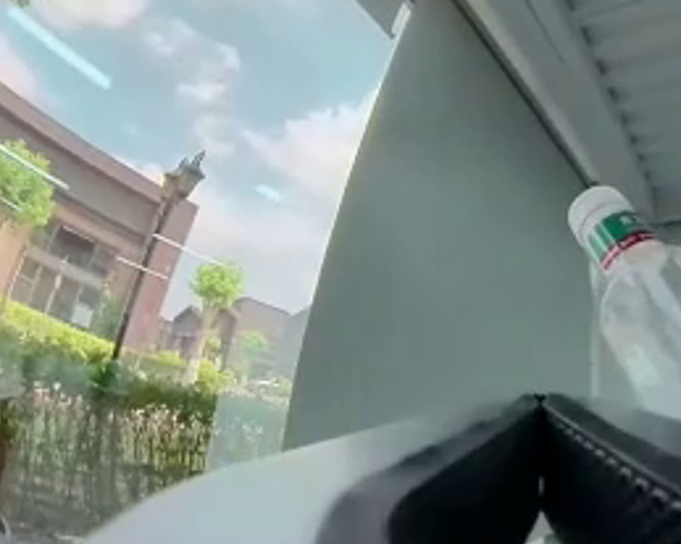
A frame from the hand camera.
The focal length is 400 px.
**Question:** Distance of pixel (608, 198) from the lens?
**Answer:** Roughly 19.4 cm

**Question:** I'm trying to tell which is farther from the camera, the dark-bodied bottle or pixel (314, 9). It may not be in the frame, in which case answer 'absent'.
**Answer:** absent

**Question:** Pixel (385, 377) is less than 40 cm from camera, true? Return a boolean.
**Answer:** False

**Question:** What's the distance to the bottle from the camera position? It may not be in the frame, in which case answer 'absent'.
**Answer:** Roughly 13.5 cm

